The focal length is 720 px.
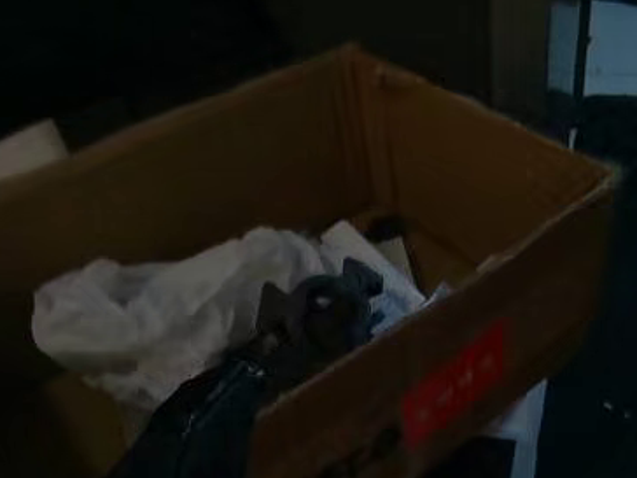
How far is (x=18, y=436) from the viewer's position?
612mm

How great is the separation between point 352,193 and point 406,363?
1.169 feet

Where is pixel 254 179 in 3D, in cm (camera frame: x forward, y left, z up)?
(68.4, 5.7, 5.4)

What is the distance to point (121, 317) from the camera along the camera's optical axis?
517 millimetres

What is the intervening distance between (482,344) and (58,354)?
290 millimetres

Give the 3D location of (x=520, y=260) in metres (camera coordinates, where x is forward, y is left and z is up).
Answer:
(0.444, -0.128, -0.013)

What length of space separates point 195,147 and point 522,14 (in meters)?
0.342

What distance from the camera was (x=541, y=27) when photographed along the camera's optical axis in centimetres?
70.7

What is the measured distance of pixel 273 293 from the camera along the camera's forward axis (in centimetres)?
51.7

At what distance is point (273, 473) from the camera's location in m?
0.395

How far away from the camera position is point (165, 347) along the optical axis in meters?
0.527

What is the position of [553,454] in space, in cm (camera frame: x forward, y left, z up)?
(92.3, -31.7, -29.1)

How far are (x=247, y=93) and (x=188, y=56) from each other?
11.5cm

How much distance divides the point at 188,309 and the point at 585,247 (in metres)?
0.288

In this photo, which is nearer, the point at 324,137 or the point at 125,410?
the point at 125,410

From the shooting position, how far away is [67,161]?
59.5 cm

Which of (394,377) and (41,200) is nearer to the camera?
(394,377)

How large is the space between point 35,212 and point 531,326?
38.8 centimetres

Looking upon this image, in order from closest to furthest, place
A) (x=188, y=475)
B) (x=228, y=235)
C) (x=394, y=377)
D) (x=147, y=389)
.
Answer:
(x=188, y=475)
(x=394, y=377)
(x=147, y=389)
(x=228, y=235)

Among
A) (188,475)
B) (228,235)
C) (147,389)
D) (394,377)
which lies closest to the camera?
(188,475)

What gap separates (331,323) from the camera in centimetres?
50.4

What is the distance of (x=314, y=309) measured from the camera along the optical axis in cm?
51.4
